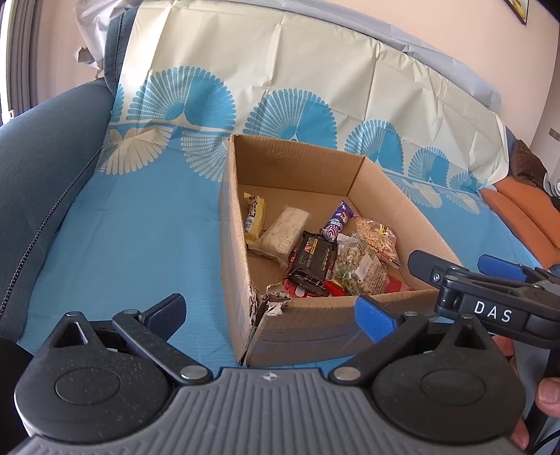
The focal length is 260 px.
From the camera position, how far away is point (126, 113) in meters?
0.495

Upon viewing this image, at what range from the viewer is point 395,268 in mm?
400

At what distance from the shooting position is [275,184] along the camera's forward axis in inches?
20.19

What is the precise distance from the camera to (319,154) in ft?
1.572

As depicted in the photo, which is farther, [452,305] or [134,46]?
[134,46]

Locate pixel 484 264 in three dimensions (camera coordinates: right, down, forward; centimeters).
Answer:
(20.7, 3.0, 18.9)

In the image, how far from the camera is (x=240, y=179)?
49.4 cm

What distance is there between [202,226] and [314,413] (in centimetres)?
40.0

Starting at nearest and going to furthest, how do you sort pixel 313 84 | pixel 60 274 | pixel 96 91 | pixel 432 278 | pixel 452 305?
pixel 452 305, pixel 432 278, pixel 60 274, pixel 96 91, pixel 313 84

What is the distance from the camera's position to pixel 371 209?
47.9 cm

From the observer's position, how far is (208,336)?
0.915 ft

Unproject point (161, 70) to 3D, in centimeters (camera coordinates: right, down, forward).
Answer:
(-26.5, -39.3, 49.4)

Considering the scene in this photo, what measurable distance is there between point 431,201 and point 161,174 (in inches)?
31.35

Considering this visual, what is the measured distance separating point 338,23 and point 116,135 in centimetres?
70.1

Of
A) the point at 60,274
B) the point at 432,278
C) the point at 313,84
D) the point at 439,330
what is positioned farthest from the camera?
the point at 313,84

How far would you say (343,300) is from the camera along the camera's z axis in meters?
0.201

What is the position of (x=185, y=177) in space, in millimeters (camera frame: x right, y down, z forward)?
(-182, -118, 516)

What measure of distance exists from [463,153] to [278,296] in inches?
44.75

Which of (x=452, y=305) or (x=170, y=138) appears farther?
(x=170, y=138)

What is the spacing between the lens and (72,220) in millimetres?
352

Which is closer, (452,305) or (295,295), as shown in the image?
(452,305)

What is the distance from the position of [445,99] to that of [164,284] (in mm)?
1088

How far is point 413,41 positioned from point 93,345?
3.712 ft
